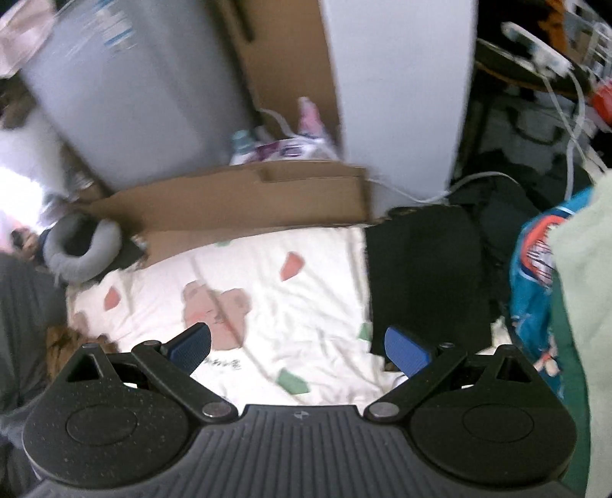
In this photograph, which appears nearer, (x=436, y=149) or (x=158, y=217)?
(x=436, y=149)

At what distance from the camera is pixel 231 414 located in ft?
0.185

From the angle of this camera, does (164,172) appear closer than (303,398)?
No

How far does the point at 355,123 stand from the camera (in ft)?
1.574

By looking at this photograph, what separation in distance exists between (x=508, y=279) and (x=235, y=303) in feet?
2.066

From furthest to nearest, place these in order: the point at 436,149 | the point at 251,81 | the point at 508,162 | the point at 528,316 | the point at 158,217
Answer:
the point at 158,217, the point at 251,81, the point at 508,162, the point at 436,149, the point at 528,316

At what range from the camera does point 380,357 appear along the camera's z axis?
0.538 metres

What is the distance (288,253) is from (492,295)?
0.503 meters

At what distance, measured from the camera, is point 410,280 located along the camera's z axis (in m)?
0.512

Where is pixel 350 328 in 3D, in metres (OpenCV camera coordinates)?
(0.107, 0.151, 0.595)

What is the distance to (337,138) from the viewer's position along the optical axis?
70.0 cm

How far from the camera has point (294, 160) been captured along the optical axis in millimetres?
594

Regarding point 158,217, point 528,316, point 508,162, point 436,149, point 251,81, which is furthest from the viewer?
point 158,217

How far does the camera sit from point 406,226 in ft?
1.846

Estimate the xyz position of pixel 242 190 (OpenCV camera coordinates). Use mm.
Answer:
(-143, -166, 660)

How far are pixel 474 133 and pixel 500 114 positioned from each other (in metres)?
0.104

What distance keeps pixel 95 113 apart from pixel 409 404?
80.8 cm

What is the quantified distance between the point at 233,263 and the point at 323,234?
253 millimetres

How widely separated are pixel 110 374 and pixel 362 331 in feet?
1.864

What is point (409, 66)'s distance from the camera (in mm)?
365

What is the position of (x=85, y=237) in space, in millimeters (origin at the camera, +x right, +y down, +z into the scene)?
(-728, -73, 751)

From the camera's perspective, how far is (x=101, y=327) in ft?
2.301

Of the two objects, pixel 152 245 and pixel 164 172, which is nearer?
pixel 164 172
